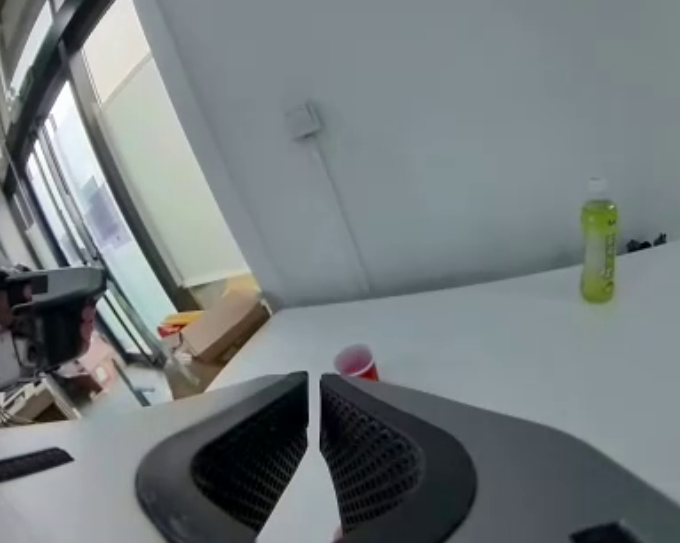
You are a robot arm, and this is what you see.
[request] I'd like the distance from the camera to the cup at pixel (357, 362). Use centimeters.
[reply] 44.0 centimeters
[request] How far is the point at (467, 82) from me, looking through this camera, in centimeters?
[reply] 48.1 centimeters
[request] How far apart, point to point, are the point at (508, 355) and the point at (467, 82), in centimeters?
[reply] 55.3 centimeters
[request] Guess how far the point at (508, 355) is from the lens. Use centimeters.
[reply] 40.4 centimeters
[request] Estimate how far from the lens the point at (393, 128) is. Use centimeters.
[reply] 57.0 centimeters
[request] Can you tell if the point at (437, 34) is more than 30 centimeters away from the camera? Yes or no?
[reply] yes
